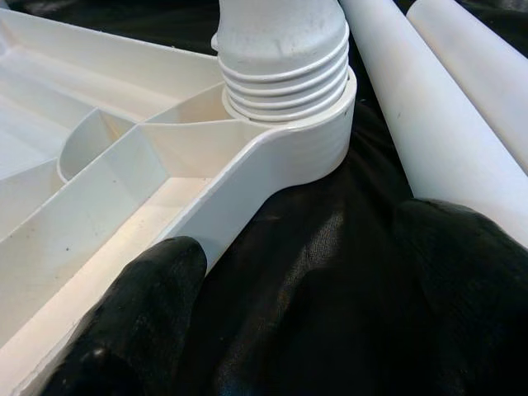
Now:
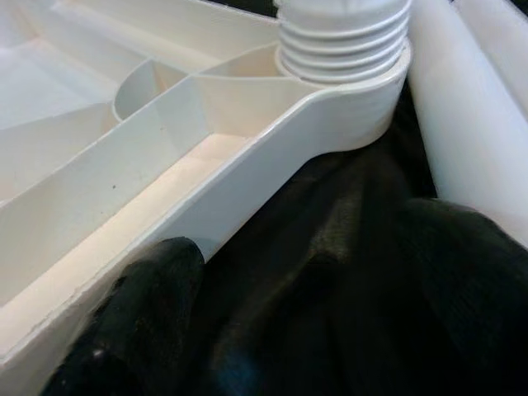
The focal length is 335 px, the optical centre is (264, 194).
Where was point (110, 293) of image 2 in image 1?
on the gripper
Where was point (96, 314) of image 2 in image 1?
on the gripper
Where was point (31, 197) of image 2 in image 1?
out of view
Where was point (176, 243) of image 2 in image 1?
on the gripper
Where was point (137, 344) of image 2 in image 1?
on the gripper
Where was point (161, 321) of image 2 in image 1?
on the gripper
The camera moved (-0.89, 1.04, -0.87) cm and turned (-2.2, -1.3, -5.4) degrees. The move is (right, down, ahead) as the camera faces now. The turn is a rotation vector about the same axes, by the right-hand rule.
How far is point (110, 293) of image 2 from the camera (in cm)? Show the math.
Match in image 1: it moves with the camera, so can't triangulate
Depth by eye: about 6.9 cm
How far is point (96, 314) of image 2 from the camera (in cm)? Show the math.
Match in image 1: it moves with the camera, so can't triangulate
Depth by eye: about 6.3 cm
